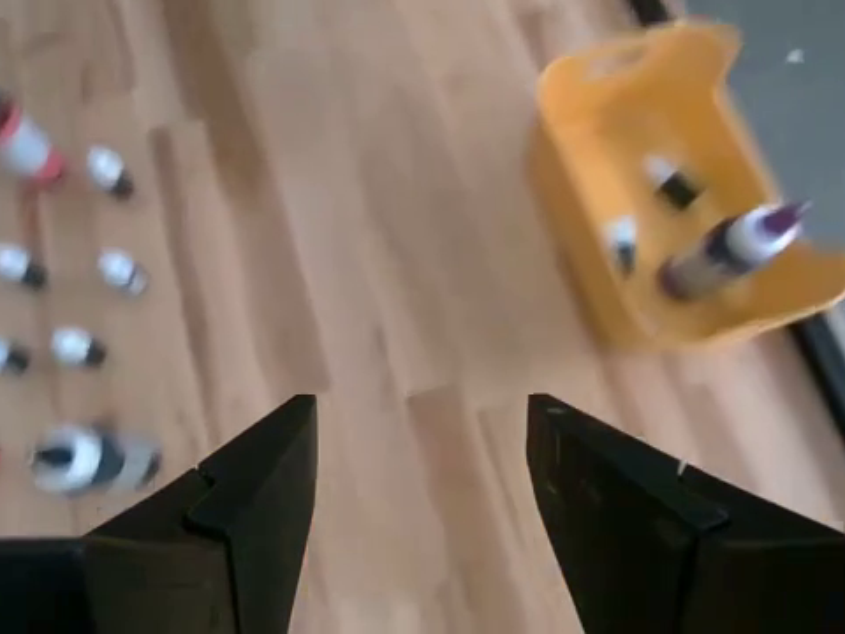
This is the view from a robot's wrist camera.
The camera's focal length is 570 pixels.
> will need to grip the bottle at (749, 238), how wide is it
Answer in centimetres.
3.4 centimetres.
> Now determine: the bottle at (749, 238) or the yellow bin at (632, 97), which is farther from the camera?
The yellow bin.
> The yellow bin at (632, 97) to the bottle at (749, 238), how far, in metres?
0.159 metres.
